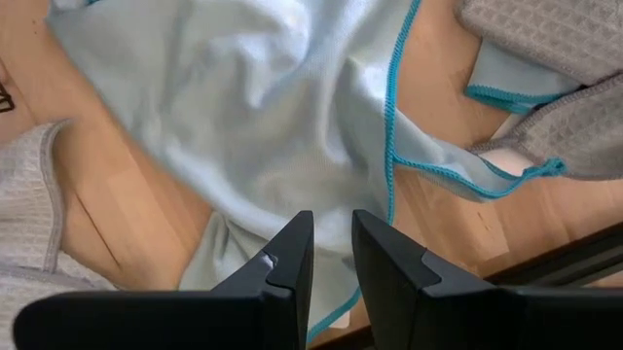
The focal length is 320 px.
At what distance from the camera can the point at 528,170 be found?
0.603ft

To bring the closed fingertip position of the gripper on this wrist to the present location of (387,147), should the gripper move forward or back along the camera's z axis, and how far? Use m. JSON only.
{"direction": "forward", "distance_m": 0.062}

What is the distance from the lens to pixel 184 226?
0.229 m

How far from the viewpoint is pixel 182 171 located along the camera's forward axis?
0.204 metres

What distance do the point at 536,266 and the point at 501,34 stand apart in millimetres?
166

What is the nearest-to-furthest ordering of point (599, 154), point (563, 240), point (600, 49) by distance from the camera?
point (600, 49) → point (599, 154) → point (563, 240)

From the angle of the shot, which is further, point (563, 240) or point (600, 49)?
point (563, 240)

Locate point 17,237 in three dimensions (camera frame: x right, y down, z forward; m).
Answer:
(-0.201, 0.044, 0.215)

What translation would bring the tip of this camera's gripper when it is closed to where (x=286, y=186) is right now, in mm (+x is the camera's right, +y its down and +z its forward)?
(-25, -11, 87)

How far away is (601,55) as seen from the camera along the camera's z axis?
167 millimetres

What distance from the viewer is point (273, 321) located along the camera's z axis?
3.6cm

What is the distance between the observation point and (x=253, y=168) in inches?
7.79

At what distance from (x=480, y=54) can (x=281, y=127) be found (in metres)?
0.137

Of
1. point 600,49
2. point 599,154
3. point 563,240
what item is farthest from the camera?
point 563,240

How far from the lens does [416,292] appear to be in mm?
61

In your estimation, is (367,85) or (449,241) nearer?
(367,85)

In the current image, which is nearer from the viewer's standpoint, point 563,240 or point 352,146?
point 352,146

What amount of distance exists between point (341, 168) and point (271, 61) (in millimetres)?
74

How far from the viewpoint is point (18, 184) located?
0.651 feet

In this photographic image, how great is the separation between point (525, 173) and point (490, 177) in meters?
0.019

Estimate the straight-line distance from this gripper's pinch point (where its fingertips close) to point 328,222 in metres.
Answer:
0.091

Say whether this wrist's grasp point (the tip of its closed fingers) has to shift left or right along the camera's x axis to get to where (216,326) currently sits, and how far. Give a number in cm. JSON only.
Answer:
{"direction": "left", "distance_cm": 2.1}

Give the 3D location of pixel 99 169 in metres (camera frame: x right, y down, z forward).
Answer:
(-0.148, -0.003, 0.220)

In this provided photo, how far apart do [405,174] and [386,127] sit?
0.212ft

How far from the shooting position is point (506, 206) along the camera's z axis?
0.231 m

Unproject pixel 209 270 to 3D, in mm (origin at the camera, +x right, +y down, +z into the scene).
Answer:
(-71, 68, 222)

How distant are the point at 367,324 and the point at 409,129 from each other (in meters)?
0.159
